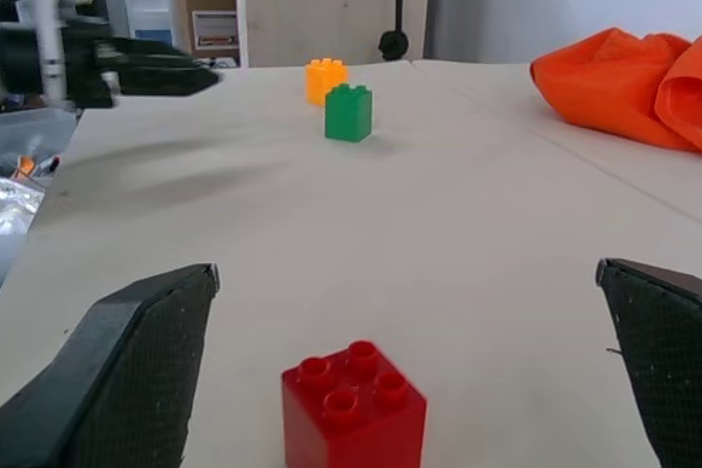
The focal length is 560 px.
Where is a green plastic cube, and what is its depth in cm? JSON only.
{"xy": [347, 110], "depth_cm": 46.8}
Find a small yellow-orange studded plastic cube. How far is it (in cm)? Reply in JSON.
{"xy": [326, 74], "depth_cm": 55.9}
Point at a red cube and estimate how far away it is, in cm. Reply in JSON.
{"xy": [354, 416], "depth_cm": 14.7}
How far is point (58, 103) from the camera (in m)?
0.346
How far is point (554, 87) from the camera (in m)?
0.553
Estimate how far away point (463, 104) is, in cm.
60.9
